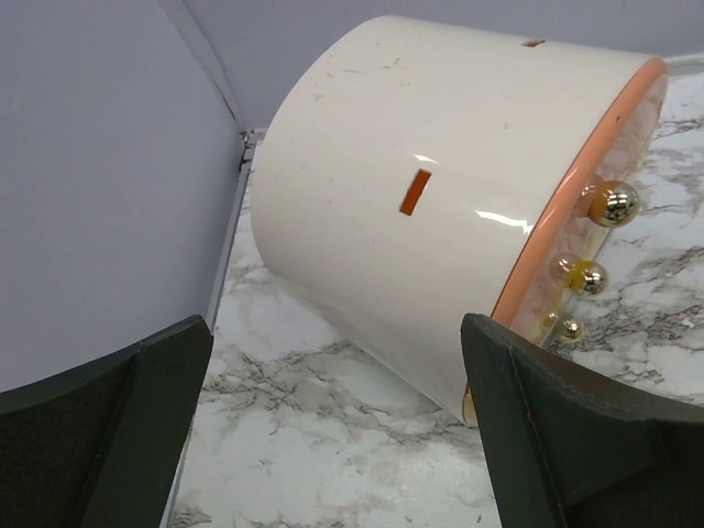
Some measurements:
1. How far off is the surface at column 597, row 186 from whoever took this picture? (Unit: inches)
7.8 in
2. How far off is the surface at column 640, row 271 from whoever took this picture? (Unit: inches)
15.6 in
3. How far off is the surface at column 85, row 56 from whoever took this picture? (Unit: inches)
15.1 in
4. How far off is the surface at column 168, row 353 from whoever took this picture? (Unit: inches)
4.5 in
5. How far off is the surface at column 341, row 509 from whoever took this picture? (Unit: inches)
14.2 in
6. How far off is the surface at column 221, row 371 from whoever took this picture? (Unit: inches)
17.8 in
